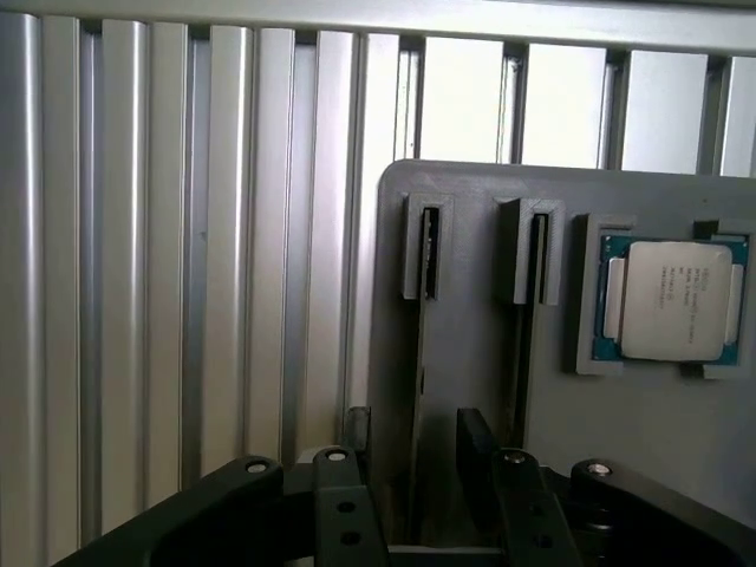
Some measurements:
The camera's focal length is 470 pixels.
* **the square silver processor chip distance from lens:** 0.161 meters
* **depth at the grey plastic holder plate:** 0.180 meters
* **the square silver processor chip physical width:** 0.038 meters
